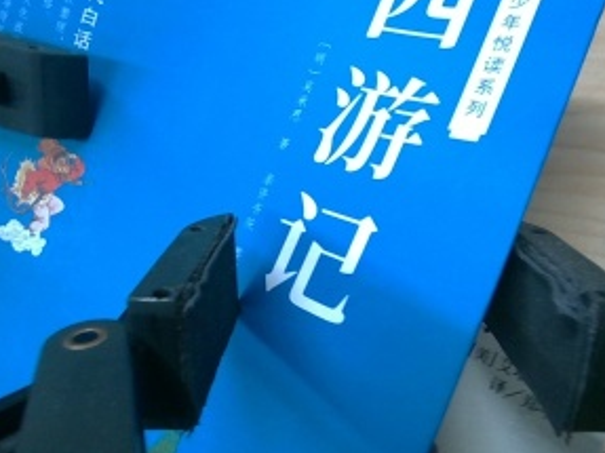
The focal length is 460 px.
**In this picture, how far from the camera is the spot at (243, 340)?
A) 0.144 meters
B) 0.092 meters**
B

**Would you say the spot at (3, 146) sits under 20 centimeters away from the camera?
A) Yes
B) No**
A

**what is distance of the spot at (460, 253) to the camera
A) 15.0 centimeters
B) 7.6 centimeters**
B

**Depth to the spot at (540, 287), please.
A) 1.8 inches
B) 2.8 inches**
B

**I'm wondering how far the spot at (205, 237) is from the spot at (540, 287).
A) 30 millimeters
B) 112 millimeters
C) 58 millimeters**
C

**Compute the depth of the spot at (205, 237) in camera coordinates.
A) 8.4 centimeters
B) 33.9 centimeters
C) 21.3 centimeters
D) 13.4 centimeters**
A

